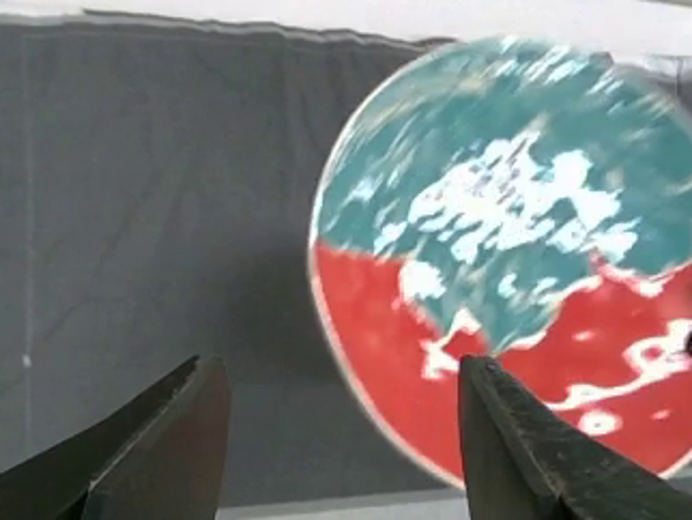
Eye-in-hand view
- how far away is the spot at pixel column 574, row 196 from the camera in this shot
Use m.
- 0.397 metres
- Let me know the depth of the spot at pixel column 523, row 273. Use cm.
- 38.2 centimetres
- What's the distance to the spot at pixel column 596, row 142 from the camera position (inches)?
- 15.7 inches
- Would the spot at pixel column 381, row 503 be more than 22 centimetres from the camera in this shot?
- yep
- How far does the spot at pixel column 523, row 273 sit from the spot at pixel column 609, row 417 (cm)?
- 7.4 centimetres
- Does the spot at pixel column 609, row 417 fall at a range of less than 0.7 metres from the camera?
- yep
